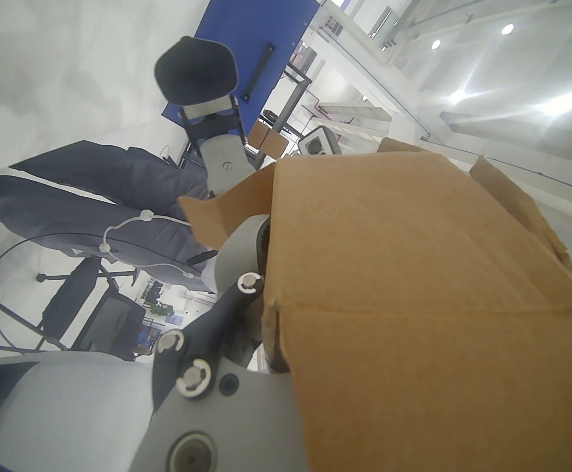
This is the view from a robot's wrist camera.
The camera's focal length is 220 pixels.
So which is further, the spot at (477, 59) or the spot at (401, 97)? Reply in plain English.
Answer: Between the spot at (477, 59) and the spot at (401, 97), the one lying at greater depth is the spot at (401, 97).
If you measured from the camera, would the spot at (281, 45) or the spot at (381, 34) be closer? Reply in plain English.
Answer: The spot at (281, 45) and the spot at (381, 34) differ in depth, and the closer of them is the spot at (281, 45).
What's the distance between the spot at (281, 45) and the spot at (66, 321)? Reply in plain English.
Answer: Measured in 3D, the distance from the spot at (281, 45) to the spot at (66, 321) is 1.51 metres.
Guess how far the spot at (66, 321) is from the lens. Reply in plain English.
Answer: Looking through the camera, the spot at (66, 321) is about 0.99 metres away.
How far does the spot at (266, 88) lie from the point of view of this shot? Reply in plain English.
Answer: Measured from the camera, the spot at (266, 88) is 0.53 metres away.
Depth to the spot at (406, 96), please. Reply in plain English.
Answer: The spot at (406, 96) is at a depth of 4.88 metres.
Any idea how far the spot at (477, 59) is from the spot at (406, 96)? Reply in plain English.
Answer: The spot at (406, 96) lies at a distance from the spot at (477, 59) of about 1.41 metres.
